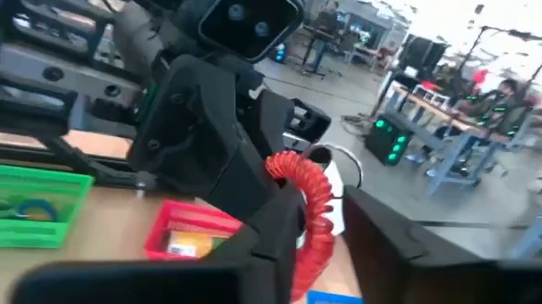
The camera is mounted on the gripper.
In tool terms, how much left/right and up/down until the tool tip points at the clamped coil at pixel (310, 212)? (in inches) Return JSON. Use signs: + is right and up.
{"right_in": -0.2, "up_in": -0.2}
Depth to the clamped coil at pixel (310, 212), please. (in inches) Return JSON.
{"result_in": 4.2}
